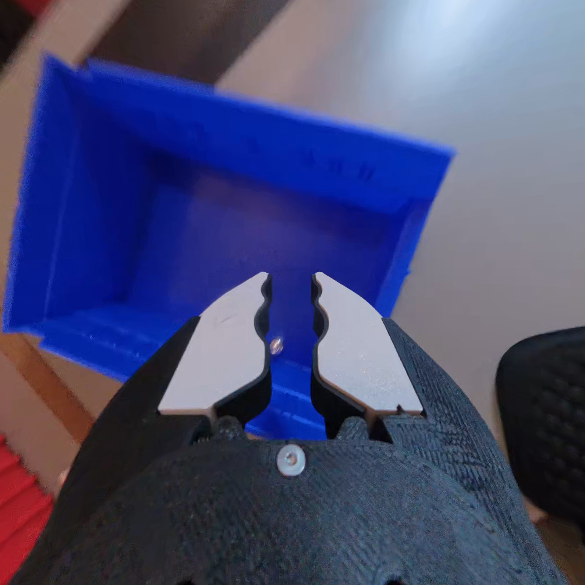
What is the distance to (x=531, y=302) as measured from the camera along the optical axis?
0.233m

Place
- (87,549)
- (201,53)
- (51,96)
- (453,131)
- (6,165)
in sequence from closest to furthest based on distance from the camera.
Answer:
(87,549) → (51,96) → (453,131) → (201,53) → (6,165)

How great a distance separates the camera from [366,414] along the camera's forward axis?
0.063 metres

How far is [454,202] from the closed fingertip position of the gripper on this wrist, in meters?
0.196

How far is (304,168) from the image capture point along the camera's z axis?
206 mm

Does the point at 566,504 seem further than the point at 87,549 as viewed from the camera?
Yes

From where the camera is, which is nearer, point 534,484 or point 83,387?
point 534,484

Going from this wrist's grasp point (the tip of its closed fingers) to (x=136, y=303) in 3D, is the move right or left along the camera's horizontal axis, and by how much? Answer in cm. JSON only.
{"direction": "left", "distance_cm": 18.6}

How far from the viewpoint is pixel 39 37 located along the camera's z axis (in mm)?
280

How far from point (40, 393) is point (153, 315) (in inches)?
6.69

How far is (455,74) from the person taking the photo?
22.5cm

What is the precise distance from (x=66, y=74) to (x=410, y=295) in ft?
1.096

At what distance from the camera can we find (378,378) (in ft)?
0.234

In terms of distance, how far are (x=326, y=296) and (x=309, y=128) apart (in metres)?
0.116

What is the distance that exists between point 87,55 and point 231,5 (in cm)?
17.0

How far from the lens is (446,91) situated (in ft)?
0.746

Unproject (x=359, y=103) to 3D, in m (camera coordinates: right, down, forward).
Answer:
(0.065, -0.184, 0.239)

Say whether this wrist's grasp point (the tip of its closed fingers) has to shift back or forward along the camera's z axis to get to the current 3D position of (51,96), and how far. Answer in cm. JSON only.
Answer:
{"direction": "forward", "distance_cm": 3.3}

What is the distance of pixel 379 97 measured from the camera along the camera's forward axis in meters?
0.236

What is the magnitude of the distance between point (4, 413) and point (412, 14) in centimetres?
62.1

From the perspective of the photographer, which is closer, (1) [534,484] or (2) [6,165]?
(1) [534,484]

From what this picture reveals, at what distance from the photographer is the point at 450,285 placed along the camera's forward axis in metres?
0.242

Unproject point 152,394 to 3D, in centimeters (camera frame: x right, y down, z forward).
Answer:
(-3.8, 2.7, 6.6)

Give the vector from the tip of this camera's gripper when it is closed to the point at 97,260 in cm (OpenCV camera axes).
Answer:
(-19.6, -2.4, 10.3)

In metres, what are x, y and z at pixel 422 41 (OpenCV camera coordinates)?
(0.120, -0.232, 0.227)

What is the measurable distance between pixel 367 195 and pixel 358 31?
0.163 meters

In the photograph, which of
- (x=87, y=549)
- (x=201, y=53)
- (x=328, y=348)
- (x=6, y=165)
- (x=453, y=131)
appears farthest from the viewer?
(x=6, y=165)
